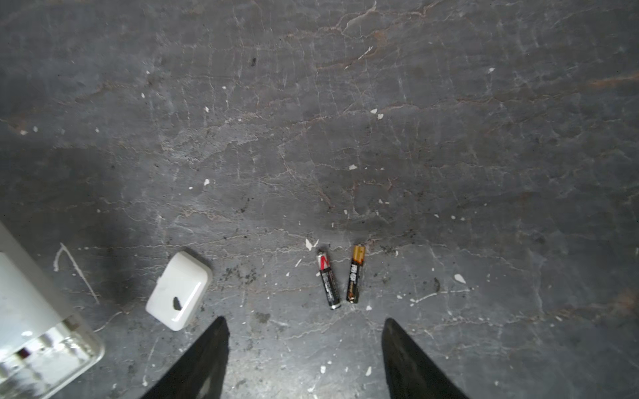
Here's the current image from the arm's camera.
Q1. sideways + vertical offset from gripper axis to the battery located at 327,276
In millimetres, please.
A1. right: 19 mm / down: 48 mm

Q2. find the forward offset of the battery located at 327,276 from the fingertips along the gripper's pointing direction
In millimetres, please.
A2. 76 mm

